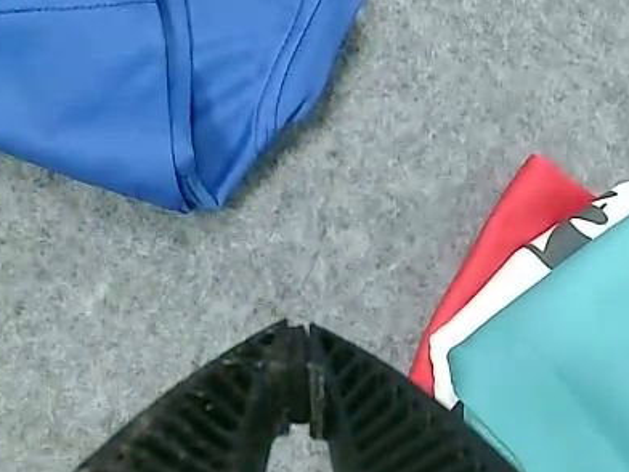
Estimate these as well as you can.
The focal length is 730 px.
camera-to-point [390, 85] distance:
31.5 cm
point [448, 182] z-depth:
32.0 cm
point [93, 145] range from camera:
26.3 cm
est. distance point [108, 140] to point [328, 13]:
9.5 cm
depth reading for point [108, 140]:
26.3 cm
